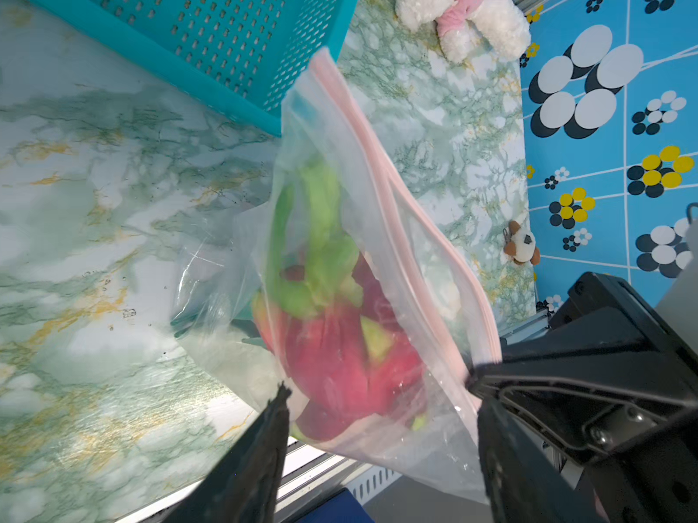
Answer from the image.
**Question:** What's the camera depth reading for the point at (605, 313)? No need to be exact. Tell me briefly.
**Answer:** It's 14 cm away.

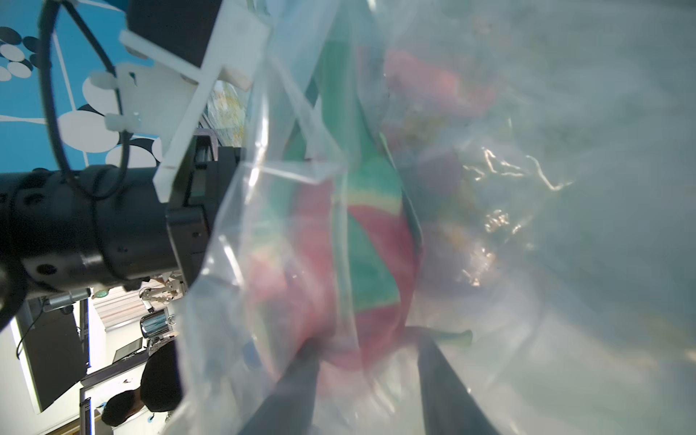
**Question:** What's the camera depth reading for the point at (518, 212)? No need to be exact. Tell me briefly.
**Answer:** It's 10 cm away.

